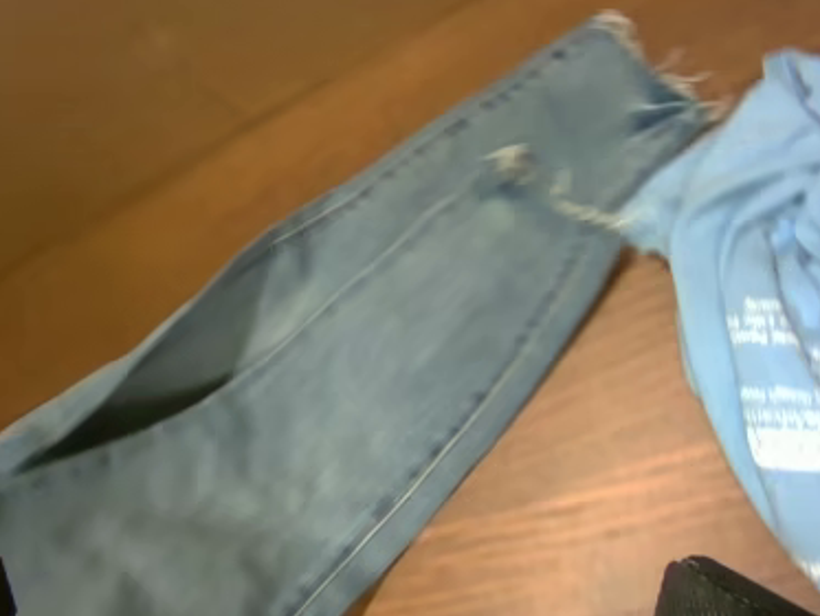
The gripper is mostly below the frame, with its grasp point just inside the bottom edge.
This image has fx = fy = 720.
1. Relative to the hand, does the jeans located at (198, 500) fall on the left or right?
Left
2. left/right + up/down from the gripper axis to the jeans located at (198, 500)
Left: 10.0 cm, down: 25.9 cm
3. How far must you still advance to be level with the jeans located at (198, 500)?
35.2 cm
